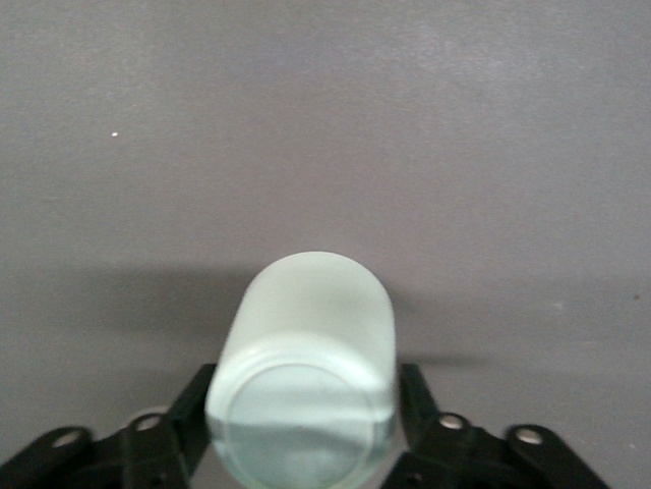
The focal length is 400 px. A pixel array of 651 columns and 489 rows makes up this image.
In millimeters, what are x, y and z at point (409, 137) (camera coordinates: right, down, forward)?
(37, -50, 179)

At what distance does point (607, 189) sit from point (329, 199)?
5.10 inches

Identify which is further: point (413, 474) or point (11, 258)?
point (11, 258)

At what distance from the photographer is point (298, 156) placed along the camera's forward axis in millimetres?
182

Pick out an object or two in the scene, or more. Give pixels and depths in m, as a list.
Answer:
- pale green cup [305,393]: 0.116 m

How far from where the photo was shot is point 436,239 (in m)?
0.187

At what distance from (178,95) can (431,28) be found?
0.117 metres

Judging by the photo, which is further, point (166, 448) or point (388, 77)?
point (388, 77)

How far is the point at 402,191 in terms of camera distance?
18.3 centimetres

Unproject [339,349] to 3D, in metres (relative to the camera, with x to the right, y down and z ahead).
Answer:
(0.003, 0.031, 0.116)

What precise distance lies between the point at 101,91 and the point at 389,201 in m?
0.142

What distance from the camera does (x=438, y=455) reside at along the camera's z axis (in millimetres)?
93

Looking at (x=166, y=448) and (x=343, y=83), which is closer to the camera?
(x=166, y=448)

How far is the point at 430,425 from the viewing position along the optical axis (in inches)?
4.34

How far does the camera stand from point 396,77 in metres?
0.176

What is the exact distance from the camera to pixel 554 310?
0.191 meters

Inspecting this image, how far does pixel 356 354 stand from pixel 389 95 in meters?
0.118

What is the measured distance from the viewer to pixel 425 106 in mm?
177
